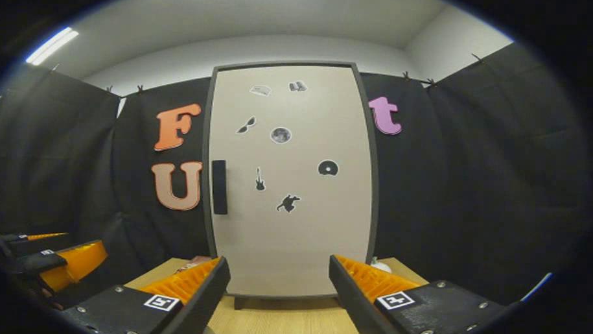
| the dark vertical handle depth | 0.409 meters |
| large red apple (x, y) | Not visible |
